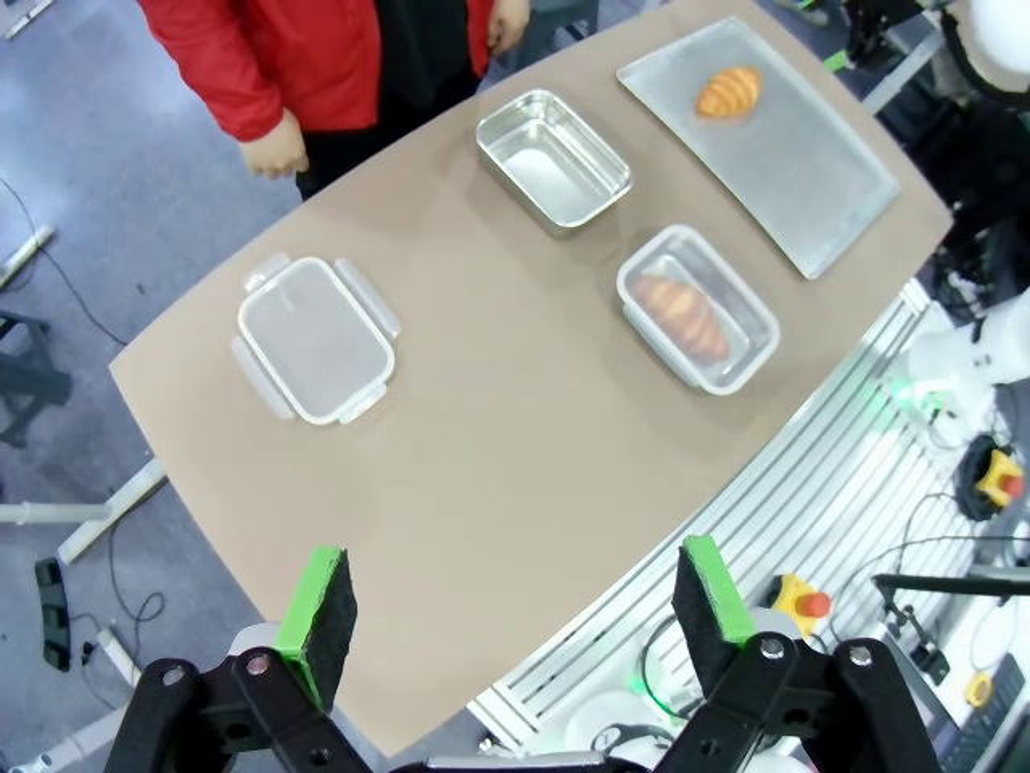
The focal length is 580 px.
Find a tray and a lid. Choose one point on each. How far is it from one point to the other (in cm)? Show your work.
Tray: pixel (792, 160), depth ≈ 76.4 cm
Lid: pixel (319, 347), depth ≈ 64.6 cm
Gap in the image plane ≈ 71.1 cm
Depth gap = 76.4 − 64.6 = 11.8 cm
Distance = √(gap in the image plane² + depth gap²) = √(71.1² + 11.8²) = 72.1 cm
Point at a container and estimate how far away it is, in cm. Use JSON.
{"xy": [567, 176], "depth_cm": 71.8}
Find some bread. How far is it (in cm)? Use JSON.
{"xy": [731, 92], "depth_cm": 73.2}
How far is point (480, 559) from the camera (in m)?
0.625
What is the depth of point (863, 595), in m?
0.799
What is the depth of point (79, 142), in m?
1.536
